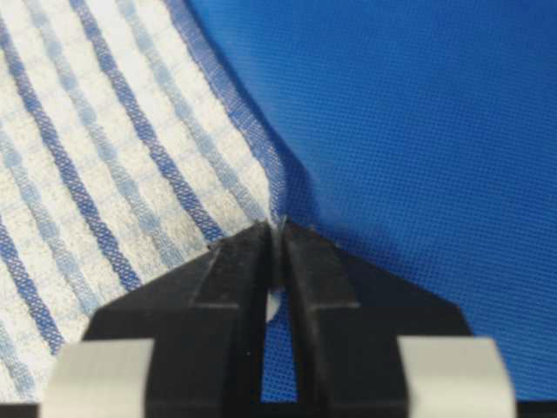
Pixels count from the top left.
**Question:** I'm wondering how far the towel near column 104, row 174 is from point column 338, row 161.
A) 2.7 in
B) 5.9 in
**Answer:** A

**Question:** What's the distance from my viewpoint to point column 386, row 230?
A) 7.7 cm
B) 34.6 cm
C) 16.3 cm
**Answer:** C

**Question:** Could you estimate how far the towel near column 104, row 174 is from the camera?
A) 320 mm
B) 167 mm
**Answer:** B

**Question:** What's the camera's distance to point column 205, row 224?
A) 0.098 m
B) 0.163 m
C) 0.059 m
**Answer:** B

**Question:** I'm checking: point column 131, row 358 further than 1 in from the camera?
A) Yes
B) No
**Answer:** A

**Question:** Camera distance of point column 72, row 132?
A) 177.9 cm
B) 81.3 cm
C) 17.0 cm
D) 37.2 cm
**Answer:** C

